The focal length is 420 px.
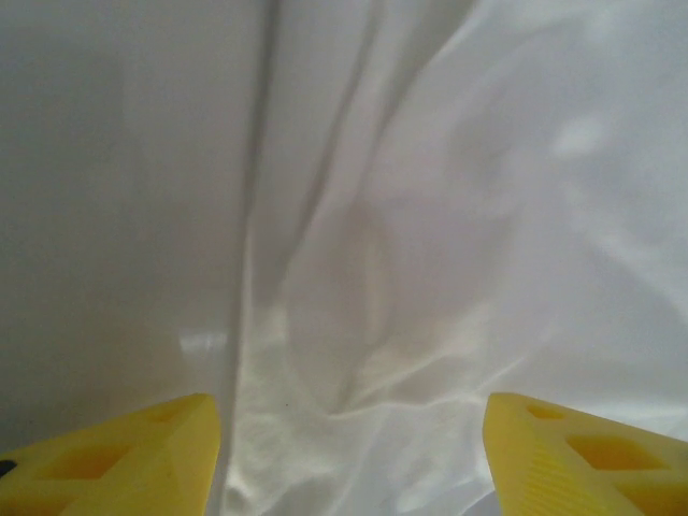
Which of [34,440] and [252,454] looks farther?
[252,454]

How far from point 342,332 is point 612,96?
0.383 ft

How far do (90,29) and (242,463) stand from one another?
101 millimetres

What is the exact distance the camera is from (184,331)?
0.091m

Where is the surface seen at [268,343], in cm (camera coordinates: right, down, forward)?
(-1.9, 2.1, 10.4)

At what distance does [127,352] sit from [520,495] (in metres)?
0.080

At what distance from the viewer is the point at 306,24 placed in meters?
0.087

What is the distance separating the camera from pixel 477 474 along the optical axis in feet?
0.589

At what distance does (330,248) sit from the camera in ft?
0.350

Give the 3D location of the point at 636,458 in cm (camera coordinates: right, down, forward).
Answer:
(4.7, 3.2, 6.7)

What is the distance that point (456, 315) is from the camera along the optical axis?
0.144 m

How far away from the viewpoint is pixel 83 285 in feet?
0.253

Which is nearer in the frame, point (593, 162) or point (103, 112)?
point (103, 112)

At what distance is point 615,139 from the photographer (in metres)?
0.143

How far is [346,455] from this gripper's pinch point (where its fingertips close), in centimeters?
4.8

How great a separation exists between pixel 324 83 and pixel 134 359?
71 millimetres

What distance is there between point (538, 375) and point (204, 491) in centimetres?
13.3

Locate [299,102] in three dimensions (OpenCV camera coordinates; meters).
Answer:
(-0.010, -0.033, 0.091)

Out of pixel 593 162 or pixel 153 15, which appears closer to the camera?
pixel 153 15

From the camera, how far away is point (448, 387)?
154mm

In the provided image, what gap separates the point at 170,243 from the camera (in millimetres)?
84

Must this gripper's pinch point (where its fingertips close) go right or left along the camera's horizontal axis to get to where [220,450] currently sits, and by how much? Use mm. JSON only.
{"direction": "left", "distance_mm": 32}

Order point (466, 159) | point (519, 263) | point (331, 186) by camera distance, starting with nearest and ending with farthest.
point (331, 186) < point (466, 159) < point (519, 263)

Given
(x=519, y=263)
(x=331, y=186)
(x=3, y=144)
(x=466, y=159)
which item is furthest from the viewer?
(x=519, y=263)

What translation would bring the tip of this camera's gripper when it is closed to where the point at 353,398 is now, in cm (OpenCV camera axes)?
(0.1, 0.7, 3.3)

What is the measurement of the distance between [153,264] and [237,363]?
0.105 ft

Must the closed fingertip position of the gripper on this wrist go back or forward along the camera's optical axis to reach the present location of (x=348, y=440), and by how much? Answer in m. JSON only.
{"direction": "forward", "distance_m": 0.038}
